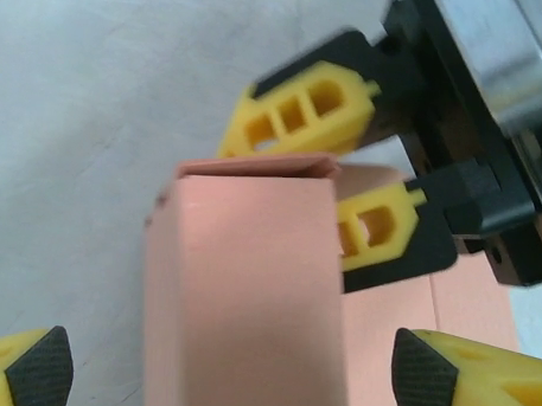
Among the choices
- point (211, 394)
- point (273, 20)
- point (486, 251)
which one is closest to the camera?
point (211, 394)

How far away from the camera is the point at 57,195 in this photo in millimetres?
209

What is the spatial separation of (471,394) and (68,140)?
20.4cm

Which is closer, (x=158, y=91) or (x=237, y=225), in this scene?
(x=237, y=225)

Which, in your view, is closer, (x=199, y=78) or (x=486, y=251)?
(x=486, y=251)

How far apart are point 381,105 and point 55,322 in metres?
0.159

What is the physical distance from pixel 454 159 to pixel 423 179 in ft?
0.077

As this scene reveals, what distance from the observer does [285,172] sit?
0.124 meters

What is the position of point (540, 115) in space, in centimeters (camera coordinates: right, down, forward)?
(4.2, -1.4, 7.6)

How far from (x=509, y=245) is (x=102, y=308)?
159mm

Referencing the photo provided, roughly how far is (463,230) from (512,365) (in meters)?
0.052

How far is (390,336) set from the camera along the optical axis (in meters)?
0.238

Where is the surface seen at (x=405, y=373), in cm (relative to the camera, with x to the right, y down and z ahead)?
(2.5, 3.2, 9.2)

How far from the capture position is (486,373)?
2.91 inches

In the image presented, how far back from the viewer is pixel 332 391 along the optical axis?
0.361ft

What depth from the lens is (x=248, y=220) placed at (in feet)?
0.362

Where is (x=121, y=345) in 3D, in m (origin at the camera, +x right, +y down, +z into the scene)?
(-0.065, 0.062, 0.200)

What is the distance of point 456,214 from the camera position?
0.125 m

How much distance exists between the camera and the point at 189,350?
0.100 meters

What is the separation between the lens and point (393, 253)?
131 mm

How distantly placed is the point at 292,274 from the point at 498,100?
0.193 ft

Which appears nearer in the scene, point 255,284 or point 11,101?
point 255,284

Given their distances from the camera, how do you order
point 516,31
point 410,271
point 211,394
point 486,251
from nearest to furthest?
point 516,31 < point 211,394 < point 410,271 < point 486,251
